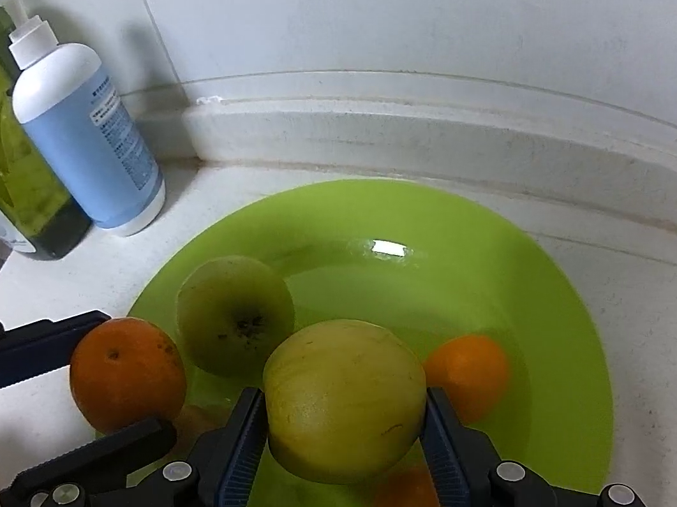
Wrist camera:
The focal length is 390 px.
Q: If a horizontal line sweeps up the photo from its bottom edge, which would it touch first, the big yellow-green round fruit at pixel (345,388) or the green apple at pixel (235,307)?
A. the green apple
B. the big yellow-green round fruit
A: B.
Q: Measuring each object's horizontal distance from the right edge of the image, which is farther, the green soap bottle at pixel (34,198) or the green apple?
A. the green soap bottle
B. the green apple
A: A.
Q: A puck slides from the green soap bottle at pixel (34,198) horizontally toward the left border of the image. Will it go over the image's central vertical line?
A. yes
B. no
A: B.
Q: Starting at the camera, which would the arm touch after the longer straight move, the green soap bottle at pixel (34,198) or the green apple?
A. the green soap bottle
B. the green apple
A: A.
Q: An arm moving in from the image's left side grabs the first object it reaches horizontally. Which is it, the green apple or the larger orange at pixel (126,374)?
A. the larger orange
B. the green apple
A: A.
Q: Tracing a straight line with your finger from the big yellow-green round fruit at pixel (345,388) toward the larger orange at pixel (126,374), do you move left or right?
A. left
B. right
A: A.
